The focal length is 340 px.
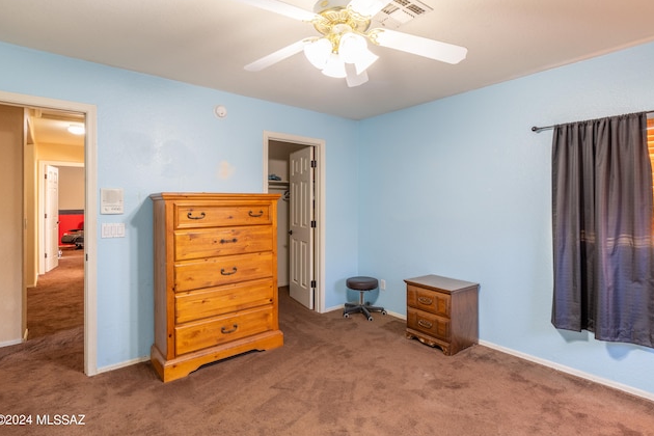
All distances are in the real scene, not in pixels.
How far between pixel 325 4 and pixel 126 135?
2.07 metres

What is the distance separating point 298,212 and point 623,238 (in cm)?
322

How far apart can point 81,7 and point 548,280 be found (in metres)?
3.65

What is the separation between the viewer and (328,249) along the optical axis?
13.6ft

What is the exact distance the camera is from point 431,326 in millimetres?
3061

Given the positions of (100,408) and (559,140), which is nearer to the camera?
(100,408)

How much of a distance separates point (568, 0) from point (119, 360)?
387 centimetres

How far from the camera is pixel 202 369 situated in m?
2.66

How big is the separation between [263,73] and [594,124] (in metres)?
2.50

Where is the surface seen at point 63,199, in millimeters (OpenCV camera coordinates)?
(-7203, -496, 9275)

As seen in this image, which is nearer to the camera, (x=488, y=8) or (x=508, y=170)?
(x=488, y=8)

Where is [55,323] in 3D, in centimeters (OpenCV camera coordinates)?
(-297, 115, 370)

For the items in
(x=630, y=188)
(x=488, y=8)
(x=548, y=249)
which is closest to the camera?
(x=488, y=8)

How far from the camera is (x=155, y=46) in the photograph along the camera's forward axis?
7.57ft

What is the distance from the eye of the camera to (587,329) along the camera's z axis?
97.9 inches

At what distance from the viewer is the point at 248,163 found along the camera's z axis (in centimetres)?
340

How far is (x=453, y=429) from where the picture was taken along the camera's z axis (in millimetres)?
1964

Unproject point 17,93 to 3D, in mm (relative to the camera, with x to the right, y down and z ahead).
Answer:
(-2113, -846, 2312)

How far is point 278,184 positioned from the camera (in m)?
5.18

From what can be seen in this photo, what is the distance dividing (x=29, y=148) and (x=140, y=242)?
316 cm

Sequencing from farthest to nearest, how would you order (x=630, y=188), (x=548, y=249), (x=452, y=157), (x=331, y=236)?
(x=331, y=236), (x=452, y=157), (x=548, y=249), (x=630, y=188)

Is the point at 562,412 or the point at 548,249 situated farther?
the point at 548,249

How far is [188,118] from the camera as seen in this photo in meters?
3.03
